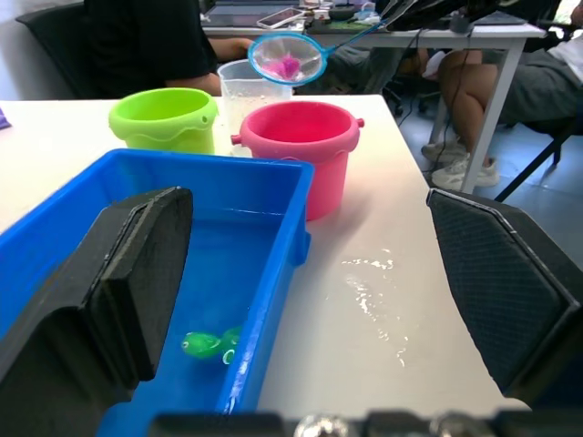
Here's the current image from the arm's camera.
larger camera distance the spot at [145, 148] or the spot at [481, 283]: spot at [145, 148]
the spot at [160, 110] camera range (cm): 43
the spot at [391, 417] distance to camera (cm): 4
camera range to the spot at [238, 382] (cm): 15
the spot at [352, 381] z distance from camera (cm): 22
